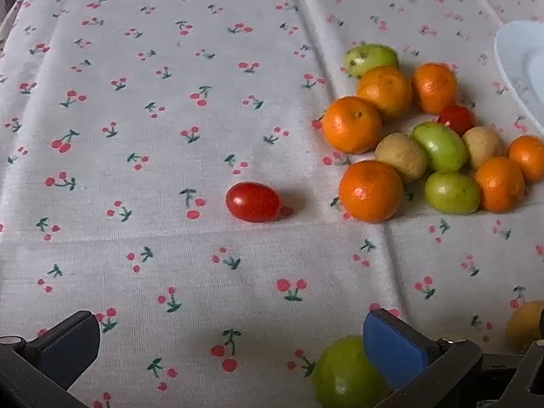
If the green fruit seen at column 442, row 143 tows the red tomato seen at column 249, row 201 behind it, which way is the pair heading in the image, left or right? right
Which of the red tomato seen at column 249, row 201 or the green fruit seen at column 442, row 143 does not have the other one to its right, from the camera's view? the green fruit
